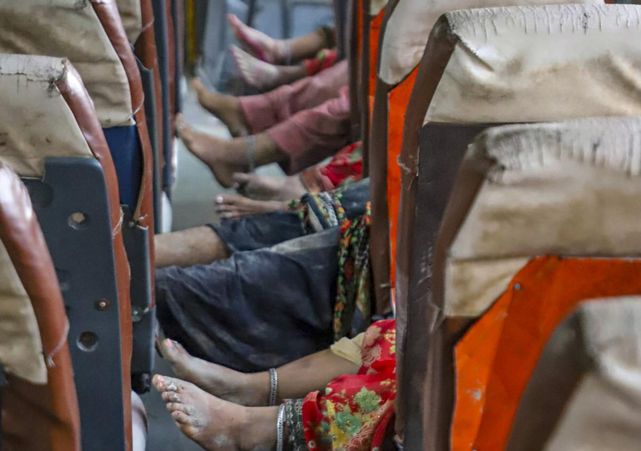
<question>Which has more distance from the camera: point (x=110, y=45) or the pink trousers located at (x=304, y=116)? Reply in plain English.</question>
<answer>The pink trousers located at (x=304, y=116), by depth.</answer>
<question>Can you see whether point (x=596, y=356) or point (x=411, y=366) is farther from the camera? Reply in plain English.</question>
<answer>The farther one is point (x=411, y=366).</answer>
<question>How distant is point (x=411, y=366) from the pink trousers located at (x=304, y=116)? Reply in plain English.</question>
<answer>About 1.68 m.</answer>
